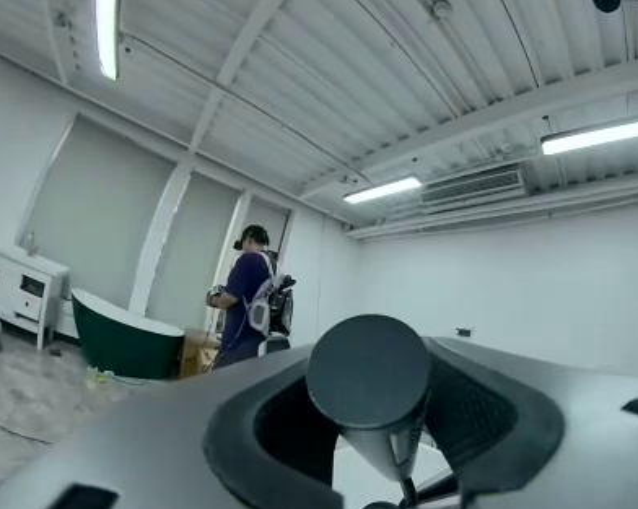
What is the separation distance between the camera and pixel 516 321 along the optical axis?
223.8 centimetres

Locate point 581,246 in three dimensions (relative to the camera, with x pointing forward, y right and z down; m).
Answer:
(1.733, 2.848, 0.011)

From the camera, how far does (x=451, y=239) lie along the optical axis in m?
3.208

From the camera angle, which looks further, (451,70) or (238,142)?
(238,142)

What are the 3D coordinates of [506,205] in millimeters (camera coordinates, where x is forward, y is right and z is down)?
(2195, 2106, -518)

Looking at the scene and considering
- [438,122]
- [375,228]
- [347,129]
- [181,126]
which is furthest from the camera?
[375,228]

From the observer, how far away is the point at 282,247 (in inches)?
158.78

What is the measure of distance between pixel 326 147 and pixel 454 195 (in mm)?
1668

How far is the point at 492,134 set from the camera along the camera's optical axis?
1.690 metres

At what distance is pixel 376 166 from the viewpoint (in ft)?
8.126

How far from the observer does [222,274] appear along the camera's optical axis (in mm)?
3527

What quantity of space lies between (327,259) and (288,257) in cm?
74.8

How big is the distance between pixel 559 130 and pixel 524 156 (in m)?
0.414

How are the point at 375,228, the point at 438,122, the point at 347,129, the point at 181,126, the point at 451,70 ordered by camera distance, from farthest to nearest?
the point at 375,228
the point at 181,126
the point at 347,129
the point at 438,122
the point at 451,70

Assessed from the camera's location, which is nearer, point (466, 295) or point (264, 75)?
point (264, 75)

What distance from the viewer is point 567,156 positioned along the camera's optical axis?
1520 mm

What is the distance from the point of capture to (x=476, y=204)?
2.547 meters

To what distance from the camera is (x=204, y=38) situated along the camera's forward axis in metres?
1.531

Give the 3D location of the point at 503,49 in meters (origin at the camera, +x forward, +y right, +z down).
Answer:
(0.960, 1.147, -1.352)

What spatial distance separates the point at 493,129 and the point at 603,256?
196.7cm

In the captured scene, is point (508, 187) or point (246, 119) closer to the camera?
point (508, 187)

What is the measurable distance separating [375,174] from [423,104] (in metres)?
1.331

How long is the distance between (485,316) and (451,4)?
10.403ft
